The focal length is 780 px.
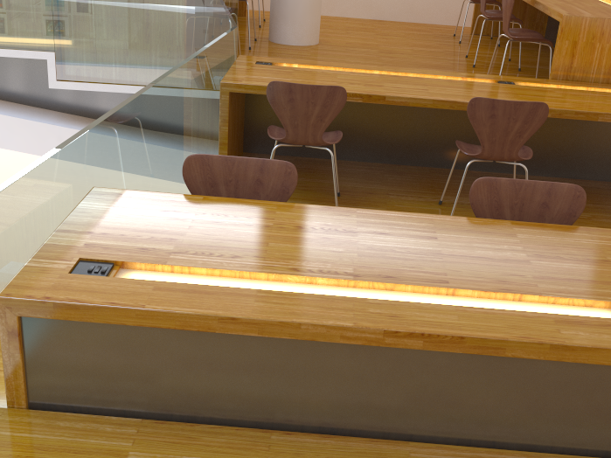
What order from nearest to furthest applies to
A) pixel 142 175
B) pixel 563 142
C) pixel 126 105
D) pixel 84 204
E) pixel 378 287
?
pixel 378 287, pixel 84 204, pixel 126 105, pixel 142 175, pixel 563 142

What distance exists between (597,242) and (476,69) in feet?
12.8

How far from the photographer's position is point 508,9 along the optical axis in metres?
5.06

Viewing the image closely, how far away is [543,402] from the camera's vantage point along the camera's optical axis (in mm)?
1876

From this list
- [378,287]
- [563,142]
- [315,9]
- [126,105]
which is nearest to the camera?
[378,287]

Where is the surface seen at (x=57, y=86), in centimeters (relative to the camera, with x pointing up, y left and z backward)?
(87, 152, -477)

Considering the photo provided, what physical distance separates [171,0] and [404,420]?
3.39 m

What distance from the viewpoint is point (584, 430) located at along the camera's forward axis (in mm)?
1903

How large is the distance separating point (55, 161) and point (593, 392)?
63.4 inches

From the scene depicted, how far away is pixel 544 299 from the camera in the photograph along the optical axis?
202 centimetres

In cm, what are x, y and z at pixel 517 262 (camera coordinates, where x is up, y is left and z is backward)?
(-10, -60, -220)

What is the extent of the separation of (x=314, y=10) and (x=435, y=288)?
4.78m

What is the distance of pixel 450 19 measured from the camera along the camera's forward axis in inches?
320

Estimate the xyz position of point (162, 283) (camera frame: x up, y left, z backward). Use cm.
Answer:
(-14, 36, -194)

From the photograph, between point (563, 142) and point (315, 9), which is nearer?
point (563, 142)

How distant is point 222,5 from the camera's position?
4.60m

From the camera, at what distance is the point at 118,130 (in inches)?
110

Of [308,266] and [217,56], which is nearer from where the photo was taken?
[308,266]

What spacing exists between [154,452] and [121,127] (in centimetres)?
138

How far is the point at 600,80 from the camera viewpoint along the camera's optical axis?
468cm

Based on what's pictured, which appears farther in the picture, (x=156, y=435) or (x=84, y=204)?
(x=84, y=204)

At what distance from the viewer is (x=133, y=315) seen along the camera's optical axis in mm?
1826

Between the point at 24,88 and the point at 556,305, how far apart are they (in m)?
4.02
